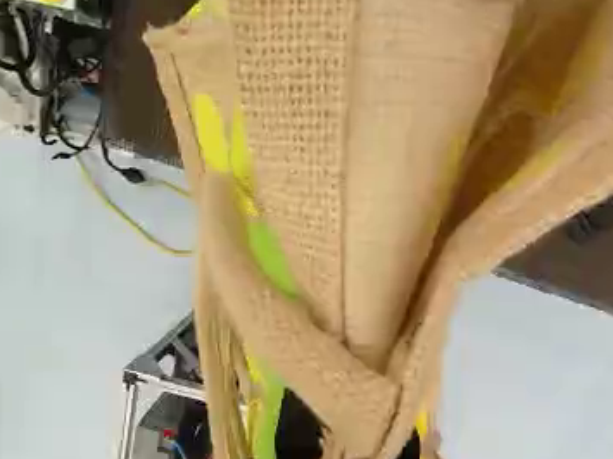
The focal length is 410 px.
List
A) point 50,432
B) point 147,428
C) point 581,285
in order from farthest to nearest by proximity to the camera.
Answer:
point 50,432 > point 147,428 > point 581,285

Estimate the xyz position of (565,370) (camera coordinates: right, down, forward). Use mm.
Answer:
(781, 418, 1125)

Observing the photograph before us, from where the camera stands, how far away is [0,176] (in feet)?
4.074

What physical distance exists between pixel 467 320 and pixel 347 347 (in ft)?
3.820

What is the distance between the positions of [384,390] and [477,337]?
1193 millimetres

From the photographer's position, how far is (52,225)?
124.5 cm

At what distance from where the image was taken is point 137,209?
1.210m

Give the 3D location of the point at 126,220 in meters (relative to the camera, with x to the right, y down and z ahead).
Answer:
(-0.493, -0.017, 1.217)

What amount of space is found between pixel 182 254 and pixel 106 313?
1.004ft

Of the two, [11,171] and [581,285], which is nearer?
[581,285]

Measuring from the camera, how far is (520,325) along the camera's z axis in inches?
44.37

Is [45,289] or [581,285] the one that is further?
[45,289]

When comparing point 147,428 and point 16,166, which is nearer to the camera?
point 147,428

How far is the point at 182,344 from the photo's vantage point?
0.732 m

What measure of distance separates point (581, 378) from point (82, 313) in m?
1.520

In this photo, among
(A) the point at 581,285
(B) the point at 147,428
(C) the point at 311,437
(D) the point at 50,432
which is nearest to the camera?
(C) the point at 311,437

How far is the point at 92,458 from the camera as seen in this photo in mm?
1326

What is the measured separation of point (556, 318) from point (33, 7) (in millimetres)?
1315

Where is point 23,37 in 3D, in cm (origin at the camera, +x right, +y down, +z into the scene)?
(-41.5, -27.7, 70.4)

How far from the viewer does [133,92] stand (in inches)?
20.37

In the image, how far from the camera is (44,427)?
1.330 metres

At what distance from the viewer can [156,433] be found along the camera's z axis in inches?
29.66

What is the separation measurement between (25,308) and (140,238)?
434 millimetres
